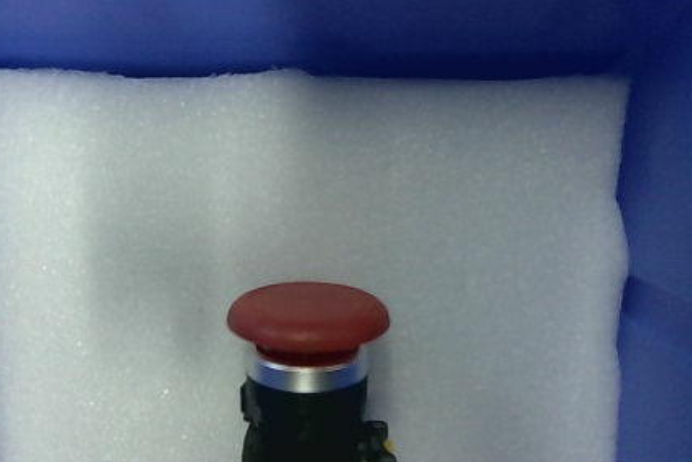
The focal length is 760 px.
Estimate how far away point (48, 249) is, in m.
0.200
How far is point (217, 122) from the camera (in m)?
0.196
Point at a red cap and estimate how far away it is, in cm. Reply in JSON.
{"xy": [303, 323], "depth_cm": 16.9}
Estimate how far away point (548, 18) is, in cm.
17.4
